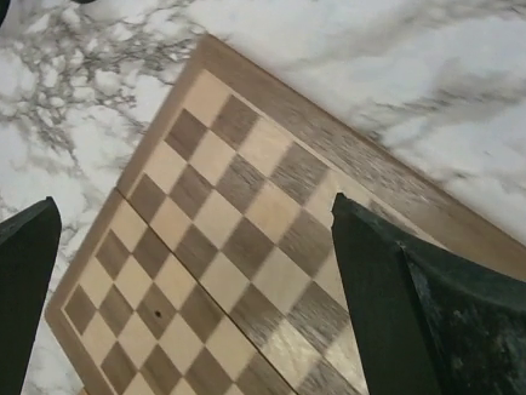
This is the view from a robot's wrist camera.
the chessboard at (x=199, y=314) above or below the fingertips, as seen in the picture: below
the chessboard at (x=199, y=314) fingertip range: 20.1 centimeters
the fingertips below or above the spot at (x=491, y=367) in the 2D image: above
